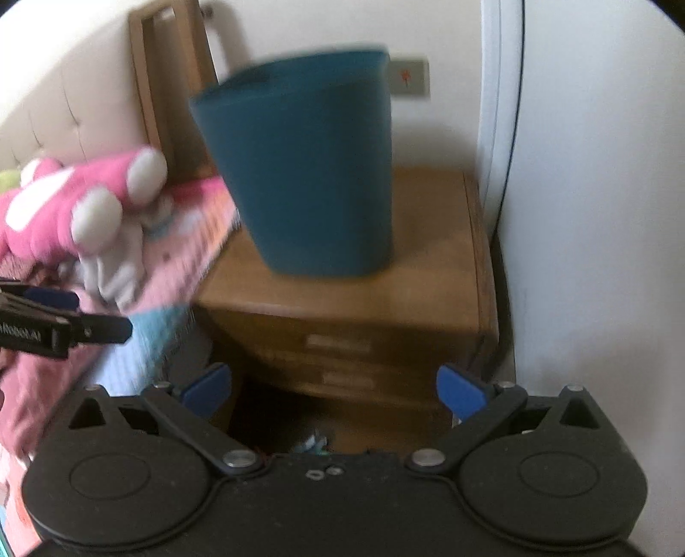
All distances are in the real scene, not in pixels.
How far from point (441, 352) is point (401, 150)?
430 mm

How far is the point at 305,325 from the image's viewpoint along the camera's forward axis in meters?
0.483

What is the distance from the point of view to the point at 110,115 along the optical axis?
48.7cm

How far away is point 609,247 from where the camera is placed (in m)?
0.201

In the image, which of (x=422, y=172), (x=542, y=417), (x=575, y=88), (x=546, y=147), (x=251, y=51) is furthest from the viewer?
(x=422, y=172)

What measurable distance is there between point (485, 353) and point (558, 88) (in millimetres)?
389

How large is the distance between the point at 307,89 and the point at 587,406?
29.1 cm

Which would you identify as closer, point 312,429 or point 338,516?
point 338,516

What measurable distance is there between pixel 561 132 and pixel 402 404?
605 mm

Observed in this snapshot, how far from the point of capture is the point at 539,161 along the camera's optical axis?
14.52 inches

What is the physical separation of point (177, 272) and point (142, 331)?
12.6 cm

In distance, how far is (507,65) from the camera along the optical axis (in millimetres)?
391

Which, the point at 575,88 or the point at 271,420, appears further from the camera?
the point at 271,420

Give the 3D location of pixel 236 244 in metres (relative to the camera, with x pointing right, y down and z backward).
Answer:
(-0.200, -0.088, -0.569)

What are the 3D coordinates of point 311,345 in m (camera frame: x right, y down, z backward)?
(-0.055, 0.089, -0.532)

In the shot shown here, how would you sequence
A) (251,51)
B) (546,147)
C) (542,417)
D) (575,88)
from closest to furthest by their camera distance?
(542,417) < (575,88) < (546,147) < (251,51)

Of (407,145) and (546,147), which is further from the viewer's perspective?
(407,145)

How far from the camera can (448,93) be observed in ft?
1.673

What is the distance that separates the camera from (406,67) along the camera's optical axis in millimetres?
486

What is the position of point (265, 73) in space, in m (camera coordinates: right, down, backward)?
(-0.119, -0.332, -0.393)

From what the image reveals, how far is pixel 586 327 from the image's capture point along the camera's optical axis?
238 mm

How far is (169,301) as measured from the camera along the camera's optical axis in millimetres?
492

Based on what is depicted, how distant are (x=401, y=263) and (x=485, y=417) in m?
0.433
